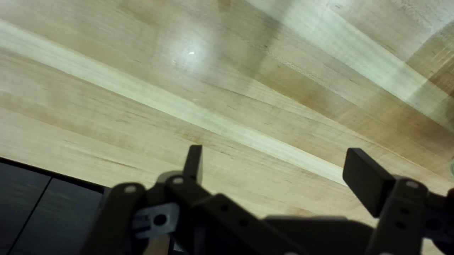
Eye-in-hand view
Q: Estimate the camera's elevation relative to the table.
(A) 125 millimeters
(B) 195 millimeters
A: (B) 195 millimeters
